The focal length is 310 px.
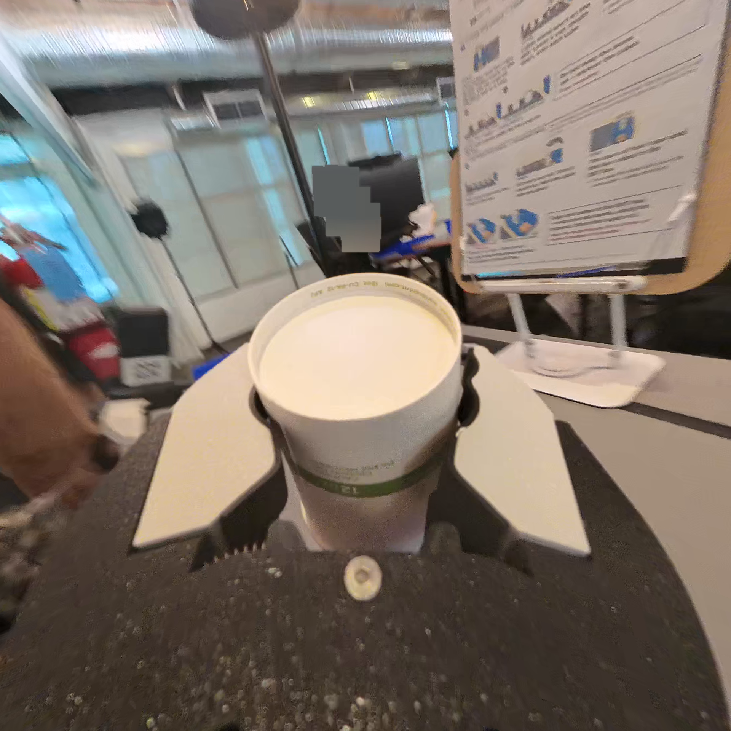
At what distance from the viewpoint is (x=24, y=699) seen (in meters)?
0.040

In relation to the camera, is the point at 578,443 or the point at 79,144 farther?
the point at 79,144

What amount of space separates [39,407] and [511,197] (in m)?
0.995

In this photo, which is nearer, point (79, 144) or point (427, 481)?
point (427, 481)

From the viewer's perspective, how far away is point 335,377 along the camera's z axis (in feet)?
0.281

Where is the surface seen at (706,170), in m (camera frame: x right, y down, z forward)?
(0.323, -0.184, 0.290)

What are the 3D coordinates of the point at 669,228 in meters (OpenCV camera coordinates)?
(0.317, -0.143, 0.320)

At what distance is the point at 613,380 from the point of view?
44.3 cm

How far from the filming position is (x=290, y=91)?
430.0cm

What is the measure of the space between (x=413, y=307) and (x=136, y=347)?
1.040 feet

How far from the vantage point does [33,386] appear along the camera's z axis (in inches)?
25.52

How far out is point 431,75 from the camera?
494.8cm

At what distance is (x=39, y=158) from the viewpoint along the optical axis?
131.35 inches

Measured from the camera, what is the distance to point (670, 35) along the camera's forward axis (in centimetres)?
28.6

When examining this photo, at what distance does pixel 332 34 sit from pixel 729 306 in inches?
155.09

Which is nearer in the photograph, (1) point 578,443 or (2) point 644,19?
(1) point 578,443

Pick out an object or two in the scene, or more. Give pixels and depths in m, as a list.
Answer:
- poster board (573, 138): 0.364 m
- white stand (585, 375): 0.469 m
- white paper cup (356, 379): 0.084 m

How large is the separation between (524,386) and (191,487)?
0.098 m
